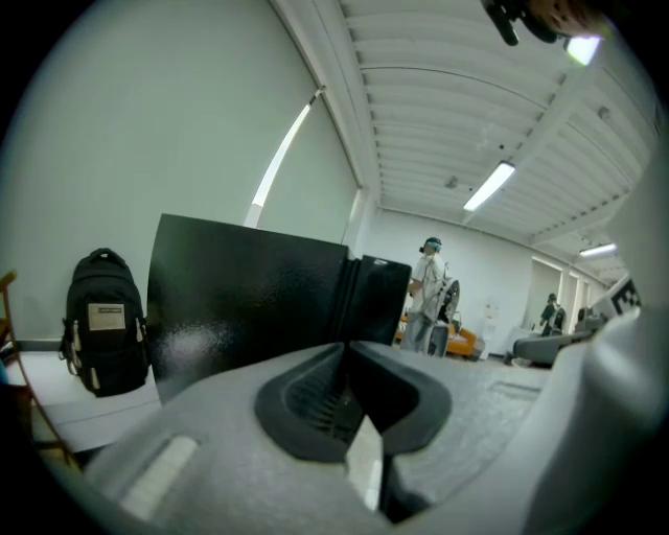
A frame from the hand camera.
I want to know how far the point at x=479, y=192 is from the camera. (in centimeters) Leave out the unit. 154.7
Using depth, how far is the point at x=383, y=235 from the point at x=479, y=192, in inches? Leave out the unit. 73.9
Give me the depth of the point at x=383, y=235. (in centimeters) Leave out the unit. 314.6
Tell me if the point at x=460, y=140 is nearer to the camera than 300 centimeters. yes
